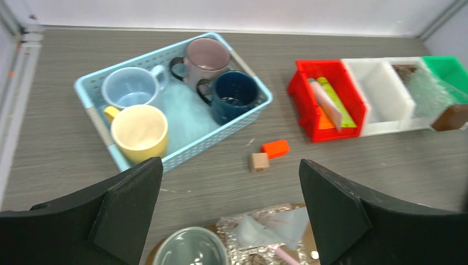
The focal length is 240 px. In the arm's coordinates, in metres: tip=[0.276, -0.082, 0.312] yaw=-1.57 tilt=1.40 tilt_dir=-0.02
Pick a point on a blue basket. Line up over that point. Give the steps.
Blue basket: at (88, 84)
Going straight down, the gripper lands at: (201, 230)
Offset right in the image ≈ -0.218 m
Offset up in the image ≈ 0.223 m
Image right, in the arm's axes = (cos(yaw), sin(yaw)) = (cos(-1.57), sin(-1.57)) = (0.001, -1.000)
Image up, in the arm's axes = (-sin(yaw), cos(yaw)) = (1.000, 0.001)
Move = offset right × image right + offset up × image up = -0.218 × (0.001, -1.000) + 0.223 × (1.000, 0.001) = (0.223, 0.218) m
Target = tip + move = (0.276, -0.082) + (0.223, 0.218) = (0.499, 0.136) m
Distance to move = √(0.223² + 0.218²) = 0.312 m
Lined up before moving (within 0.02 m)? 0.312 ≥ 0.02, so no
